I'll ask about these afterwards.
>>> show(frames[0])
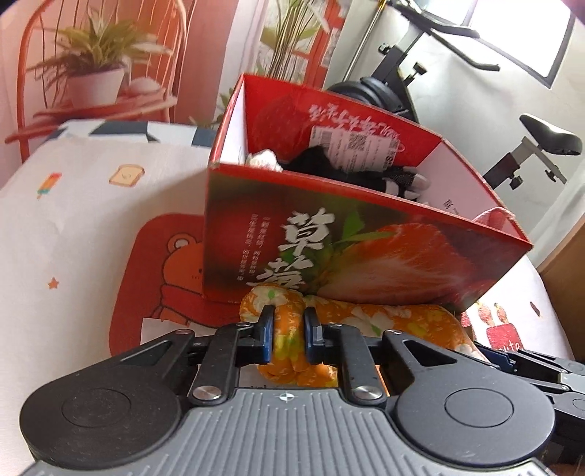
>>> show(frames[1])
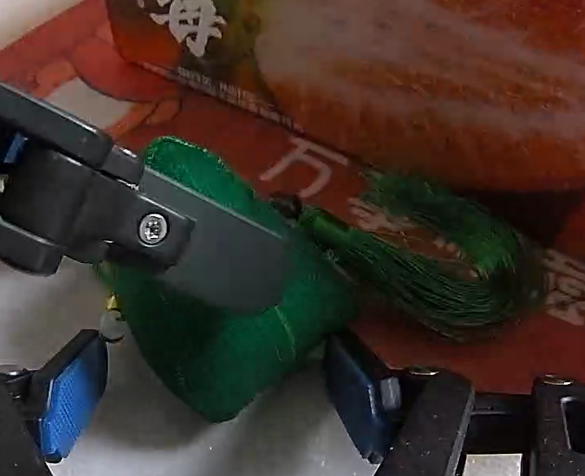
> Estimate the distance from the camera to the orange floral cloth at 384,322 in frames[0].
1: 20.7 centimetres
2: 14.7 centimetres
1
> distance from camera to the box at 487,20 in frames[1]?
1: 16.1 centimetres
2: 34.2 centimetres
1
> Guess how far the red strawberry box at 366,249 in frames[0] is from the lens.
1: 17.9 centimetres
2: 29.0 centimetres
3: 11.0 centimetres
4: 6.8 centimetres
1
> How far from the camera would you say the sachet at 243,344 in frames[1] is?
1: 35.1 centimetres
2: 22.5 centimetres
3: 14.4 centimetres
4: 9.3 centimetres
3
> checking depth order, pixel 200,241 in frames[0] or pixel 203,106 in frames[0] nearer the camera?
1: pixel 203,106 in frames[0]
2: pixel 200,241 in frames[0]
2
